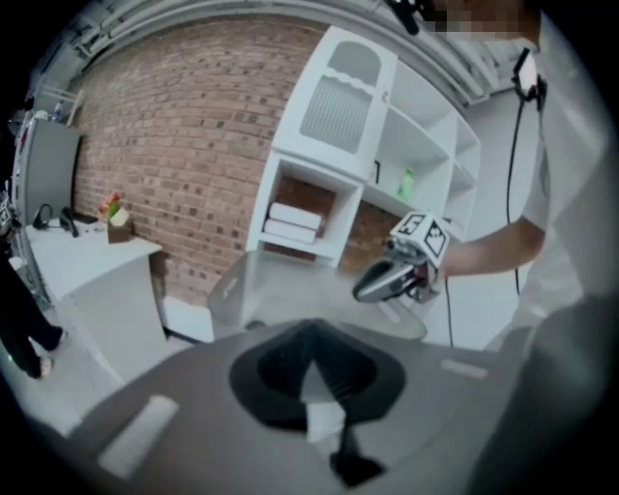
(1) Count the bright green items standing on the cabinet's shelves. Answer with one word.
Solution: One
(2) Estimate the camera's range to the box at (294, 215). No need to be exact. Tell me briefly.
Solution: The box at (294, 215) sits about 46 cm away.
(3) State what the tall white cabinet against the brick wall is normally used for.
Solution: storing and displaying things
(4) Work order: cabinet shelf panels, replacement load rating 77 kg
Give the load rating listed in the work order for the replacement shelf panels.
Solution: 77 kg
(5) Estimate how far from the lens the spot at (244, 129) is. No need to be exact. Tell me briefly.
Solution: Estimated at 57 cm.
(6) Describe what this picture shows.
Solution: A fisheye view of a room with a brick wall, a white shelving cabinet, a white desk on the left, and a person's arm beside a handheld gripper bearing black-and-white markers.
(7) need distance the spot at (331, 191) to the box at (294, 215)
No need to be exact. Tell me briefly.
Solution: Somewhere around 35 cm.
